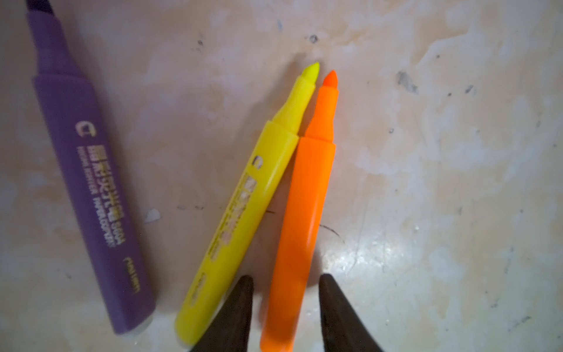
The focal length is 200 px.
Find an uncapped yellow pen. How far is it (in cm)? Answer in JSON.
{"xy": [244, 213], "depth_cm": 7.9}
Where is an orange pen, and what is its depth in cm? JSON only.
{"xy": [308, 197], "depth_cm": 7.7}
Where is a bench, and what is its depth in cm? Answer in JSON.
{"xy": [441, 182], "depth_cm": 9.8}
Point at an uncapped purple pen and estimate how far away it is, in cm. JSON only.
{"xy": [91, 182], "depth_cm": 7.2}
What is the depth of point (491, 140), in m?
0.097
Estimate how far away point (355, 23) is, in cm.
8.3
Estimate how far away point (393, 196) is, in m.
0.097
